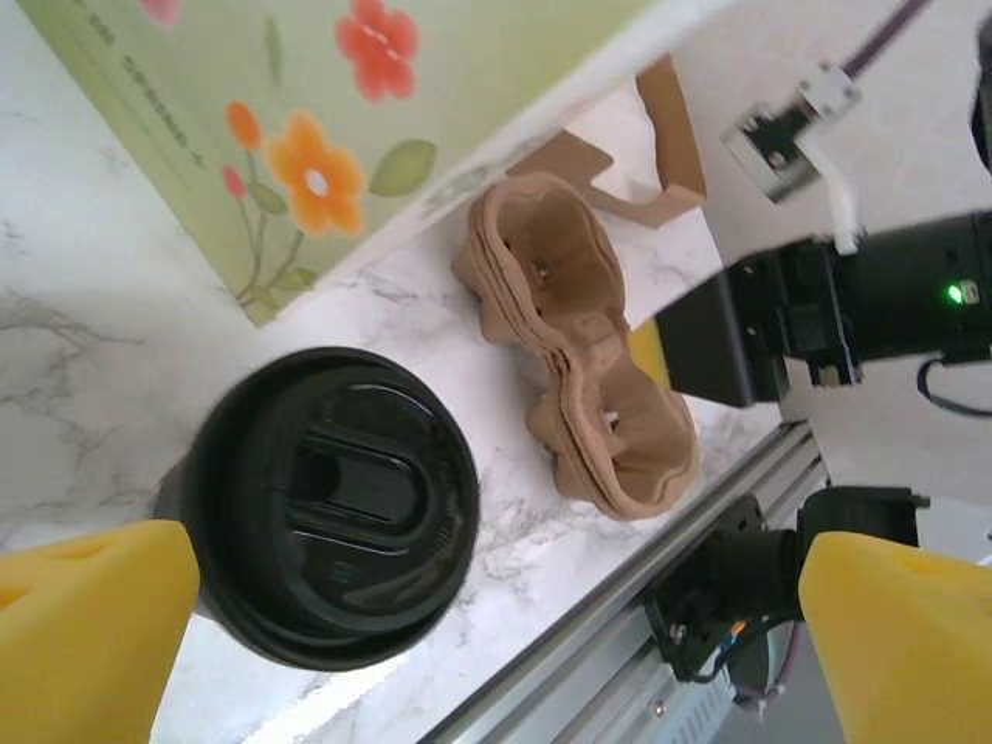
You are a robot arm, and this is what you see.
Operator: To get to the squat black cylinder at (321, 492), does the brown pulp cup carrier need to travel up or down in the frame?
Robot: Down.
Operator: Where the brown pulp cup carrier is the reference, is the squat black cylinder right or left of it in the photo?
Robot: Left.
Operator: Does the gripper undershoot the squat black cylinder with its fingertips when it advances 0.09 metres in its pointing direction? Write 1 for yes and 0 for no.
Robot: 0
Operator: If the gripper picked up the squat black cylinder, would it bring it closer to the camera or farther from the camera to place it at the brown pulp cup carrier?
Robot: Farther.
